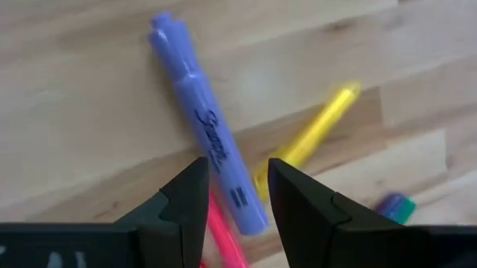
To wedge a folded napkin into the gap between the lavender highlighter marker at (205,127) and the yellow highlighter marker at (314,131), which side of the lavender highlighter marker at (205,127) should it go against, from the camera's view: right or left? right
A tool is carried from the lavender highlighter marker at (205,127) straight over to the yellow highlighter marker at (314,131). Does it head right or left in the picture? right
